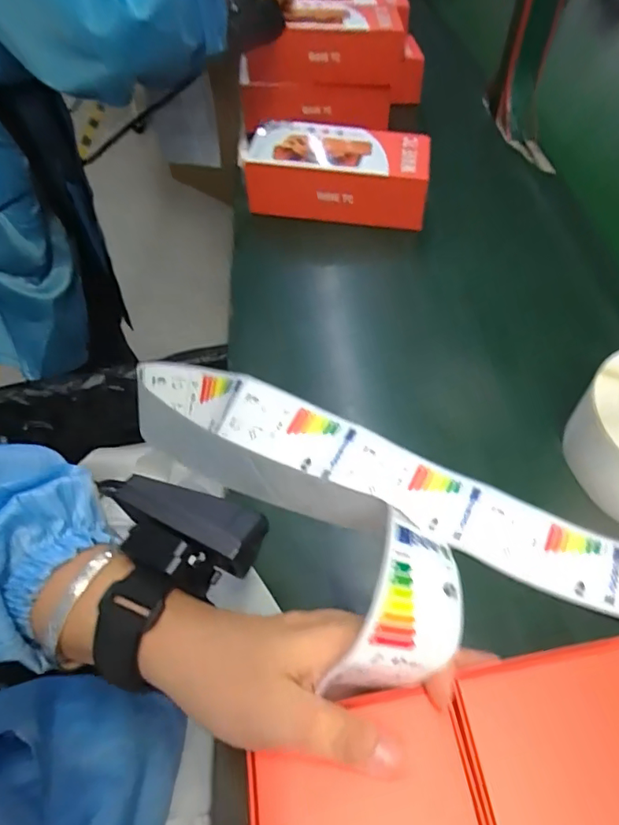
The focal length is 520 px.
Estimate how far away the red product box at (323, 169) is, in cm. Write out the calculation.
Opposite edges: (238, 164), (429, 181)
Real size ≈ 20.3 cm
Size in the image = √((429 − 238)² + (181 − 164)²) = 192 px
Depth = focal length × real size / size in the image = 520 × 20.3 / 192 = 55.0 cm
